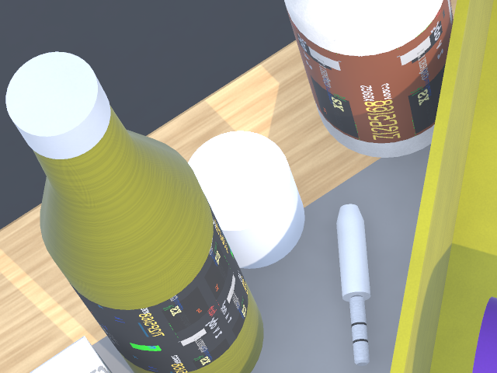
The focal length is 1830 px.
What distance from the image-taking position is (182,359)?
0.72 m

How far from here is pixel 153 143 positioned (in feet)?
2.13

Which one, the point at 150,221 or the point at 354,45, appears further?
the point at 354,45

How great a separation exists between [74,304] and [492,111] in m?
0.20

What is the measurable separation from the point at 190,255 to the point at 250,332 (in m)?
0.11

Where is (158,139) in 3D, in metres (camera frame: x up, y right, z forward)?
(0.021, -0.041, 0.829)

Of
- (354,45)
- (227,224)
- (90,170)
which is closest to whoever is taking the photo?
(90,170)

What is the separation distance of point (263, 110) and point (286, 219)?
0.07m

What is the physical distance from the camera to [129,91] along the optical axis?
1.44 metres

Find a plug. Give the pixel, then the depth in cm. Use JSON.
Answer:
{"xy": [354, 276], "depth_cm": 77.3}

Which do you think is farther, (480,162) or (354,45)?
(480,162)

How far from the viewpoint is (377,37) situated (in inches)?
27.88

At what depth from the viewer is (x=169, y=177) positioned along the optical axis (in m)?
0.64

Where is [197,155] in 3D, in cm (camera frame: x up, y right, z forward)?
(1.3, -2.1, 77.4)

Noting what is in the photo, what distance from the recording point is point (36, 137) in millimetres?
576

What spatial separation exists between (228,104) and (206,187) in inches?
2.91

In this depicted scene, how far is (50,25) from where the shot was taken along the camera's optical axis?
1316 mm

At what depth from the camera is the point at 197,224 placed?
65.5cm
